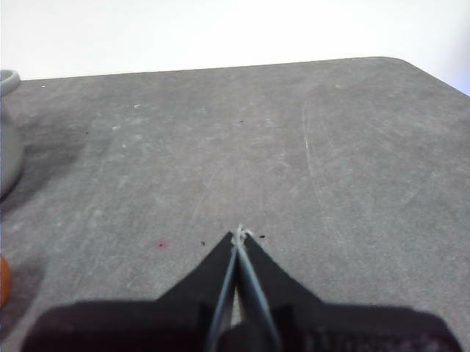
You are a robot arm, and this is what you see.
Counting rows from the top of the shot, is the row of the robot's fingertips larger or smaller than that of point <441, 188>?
larger
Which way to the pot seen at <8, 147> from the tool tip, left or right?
left
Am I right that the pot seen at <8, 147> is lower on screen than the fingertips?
no
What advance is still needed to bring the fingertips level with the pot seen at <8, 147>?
218mm
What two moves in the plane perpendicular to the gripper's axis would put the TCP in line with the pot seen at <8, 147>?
left 241mm, down 26mm
